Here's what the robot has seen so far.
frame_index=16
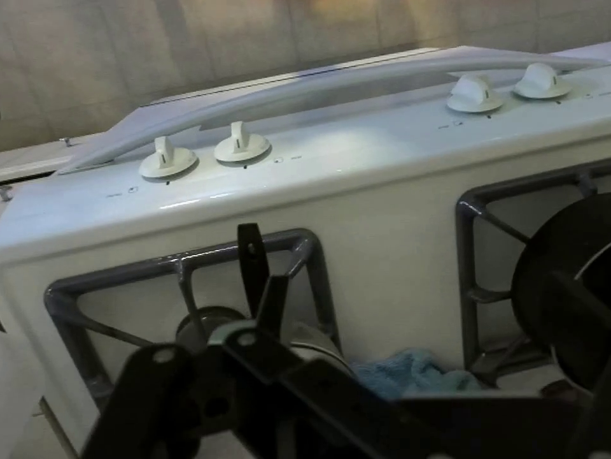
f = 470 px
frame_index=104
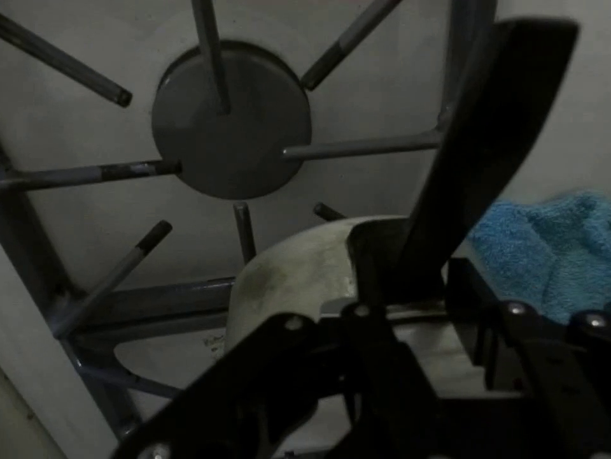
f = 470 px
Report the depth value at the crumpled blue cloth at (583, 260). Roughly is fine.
11 inches
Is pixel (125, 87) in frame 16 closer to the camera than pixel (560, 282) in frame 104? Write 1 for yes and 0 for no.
0
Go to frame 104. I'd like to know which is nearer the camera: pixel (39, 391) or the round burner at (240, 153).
the round burner at (240, 153)
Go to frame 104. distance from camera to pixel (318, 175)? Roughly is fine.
11 inches
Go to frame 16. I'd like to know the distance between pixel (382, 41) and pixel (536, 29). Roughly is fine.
18 inches
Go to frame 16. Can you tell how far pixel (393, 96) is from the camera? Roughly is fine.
22 inches
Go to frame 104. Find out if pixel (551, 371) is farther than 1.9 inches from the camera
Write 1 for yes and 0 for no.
1
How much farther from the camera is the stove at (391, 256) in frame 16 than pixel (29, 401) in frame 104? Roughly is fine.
5 inches
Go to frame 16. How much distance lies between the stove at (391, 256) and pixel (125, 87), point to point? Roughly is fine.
42 inches
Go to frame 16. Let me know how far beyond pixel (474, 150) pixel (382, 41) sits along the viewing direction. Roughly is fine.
34 inches
